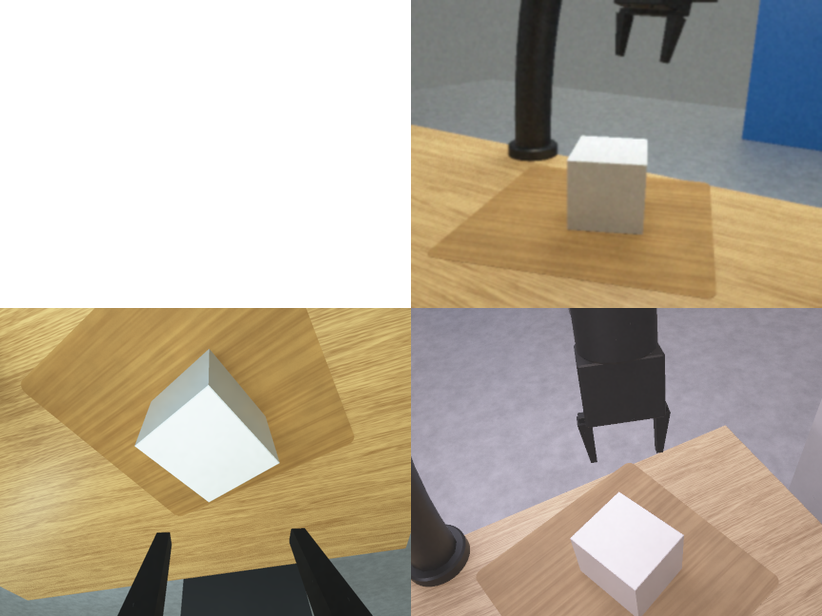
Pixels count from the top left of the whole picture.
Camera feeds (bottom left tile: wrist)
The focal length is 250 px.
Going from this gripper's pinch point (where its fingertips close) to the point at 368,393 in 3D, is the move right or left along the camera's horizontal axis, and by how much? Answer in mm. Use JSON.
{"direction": "right", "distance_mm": 170}

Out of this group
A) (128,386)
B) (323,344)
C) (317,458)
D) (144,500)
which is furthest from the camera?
(144,500)

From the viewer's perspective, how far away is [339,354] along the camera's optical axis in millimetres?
259

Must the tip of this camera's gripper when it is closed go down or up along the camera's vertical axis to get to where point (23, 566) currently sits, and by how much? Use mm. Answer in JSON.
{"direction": "down", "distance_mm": 195}

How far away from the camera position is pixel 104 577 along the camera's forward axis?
1.972 ft

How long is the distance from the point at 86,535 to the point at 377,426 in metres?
0.508

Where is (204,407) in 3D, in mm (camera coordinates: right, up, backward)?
(-1, 43, -204)

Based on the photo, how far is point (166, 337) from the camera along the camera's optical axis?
0.251 metres

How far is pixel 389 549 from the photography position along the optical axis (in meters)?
0.498

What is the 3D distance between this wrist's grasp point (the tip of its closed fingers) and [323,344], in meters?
0.222

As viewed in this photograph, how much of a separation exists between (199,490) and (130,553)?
13.33 inches

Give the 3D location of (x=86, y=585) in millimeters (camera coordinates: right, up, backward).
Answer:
(-296, -307, -633)

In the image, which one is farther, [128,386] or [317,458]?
[317,458]

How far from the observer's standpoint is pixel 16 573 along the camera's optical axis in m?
0.596

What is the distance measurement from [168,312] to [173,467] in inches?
5.72

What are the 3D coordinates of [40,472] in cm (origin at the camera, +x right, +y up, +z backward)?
(-24.4, -1.5, -37.7)

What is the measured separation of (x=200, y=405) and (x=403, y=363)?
0.739 ft

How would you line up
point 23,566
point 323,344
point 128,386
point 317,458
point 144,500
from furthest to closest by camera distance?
point 23,566 > point 144,500 > point 317,458 > point 128,386 > point 323,344

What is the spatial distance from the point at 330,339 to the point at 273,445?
11.7cm

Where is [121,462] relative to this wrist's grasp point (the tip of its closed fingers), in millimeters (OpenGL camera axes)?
(-133, 39, -226)

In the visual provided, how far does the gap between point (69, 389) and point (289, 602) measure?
4.110ft

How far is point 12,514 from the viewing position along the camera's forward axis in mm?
446

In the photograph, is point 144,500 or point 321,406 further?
point 144,500

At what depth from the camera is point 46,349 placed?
0.856ft

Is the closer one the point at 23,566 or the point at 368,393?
the point at 368,393

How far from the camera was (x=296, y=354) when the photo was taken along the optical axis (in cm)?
25.9

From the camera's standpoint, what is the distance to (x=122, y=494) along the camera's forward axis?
407 mm
